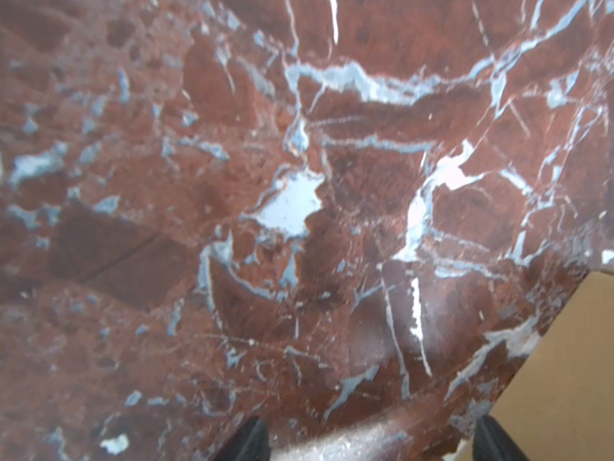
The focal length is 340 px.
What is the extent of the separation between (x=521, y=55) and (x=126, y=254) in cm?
13.3

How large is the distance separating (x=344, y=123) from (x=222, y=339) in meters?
0.07

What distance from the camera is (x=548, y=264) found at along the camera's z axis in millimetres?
111

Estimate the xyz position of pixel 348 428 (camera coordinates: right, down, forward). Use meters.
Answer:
(0.014, 0.060, 0.109)

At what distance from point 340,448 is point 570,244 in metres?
0.10

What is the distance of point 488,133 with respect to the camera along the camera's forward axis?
0.11 metres

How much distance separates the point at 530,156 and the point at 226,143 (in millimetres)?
98

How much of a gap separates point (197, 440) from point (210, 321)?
0.03 m

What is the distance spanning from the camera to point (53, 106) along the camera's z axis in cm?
9.9

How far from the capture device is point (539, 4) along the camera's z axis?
0.344 feet

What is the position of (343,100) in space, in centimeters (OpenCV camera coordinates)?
(1.2, -3.6, 10.3)

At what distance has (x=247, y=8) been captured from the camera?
10.0 cm

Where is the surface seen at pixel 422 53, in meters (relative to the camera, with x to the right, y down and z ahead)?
(0.036, -0.051, 0.104)

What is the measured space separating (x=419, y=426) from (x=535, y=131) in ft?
0.34

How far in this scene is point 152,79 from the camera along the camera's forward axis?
0.327 ft

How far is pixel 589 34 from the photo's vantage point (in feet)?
0.35

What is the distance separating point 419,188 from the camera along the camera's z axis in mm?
106

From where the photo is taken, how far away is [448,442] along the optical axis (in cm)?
11.2
